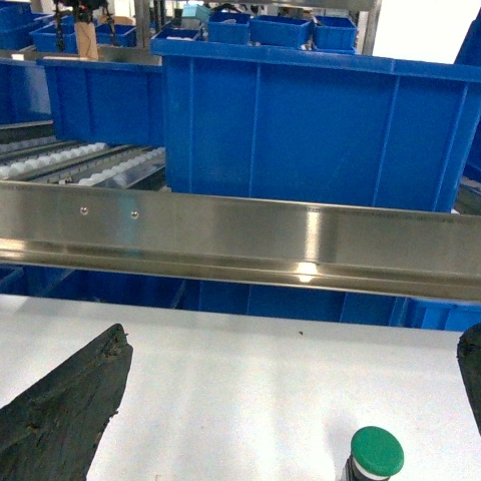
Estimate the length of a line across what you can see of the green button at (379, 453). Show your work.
Actual span ≈ 3.9 cm
Edge pixels: (350, 453), (403, 453)
Span in pixels = 403 - 350 = 53 px
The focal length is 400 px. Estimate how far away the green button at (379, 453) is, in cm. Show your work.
Depth = focal length · actual span / span in pixels = 400 · 3.9 / 53 = 29.4 cm
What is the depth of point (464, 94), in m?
0.39
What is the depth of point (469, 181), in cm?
62.8
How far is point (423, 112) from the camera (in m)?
0.40
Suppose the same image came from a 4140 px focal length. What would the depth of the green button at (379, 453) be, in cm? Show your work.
Depth = focal length · actual span / span in pixels = 4140 · 3.9 / 53 = 304.6 cm
